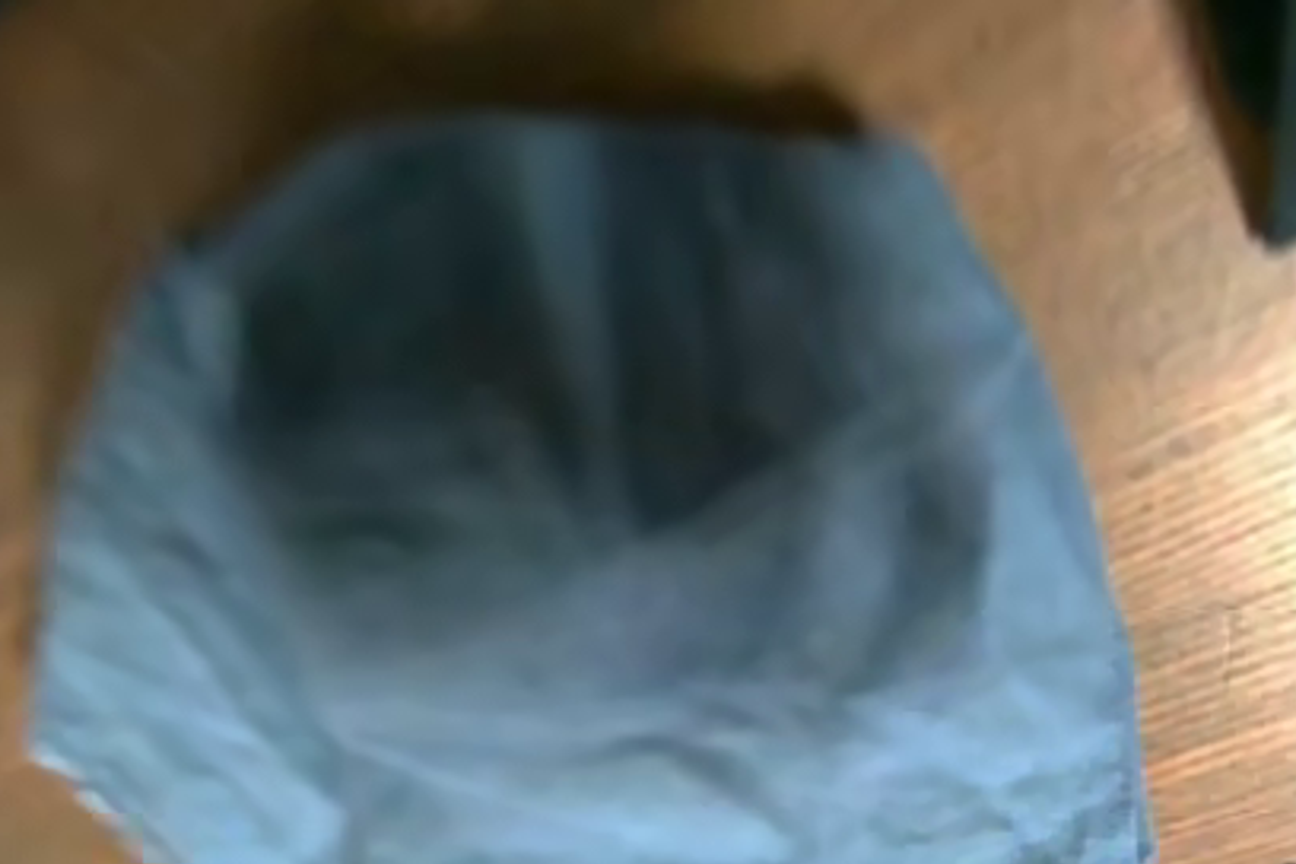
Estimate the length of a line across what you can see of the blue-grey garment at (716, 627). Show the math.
True size ≈ 18.8 cm
Edge pixels: (41, 634), (1118, 624)
Size in the image = √((1118 − 41)² + (634 − 624)²) = 1077 px
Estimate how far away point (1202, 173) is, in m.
0.128
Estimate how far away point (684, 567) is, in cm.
14.1
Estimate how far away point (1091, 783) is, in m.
0.165
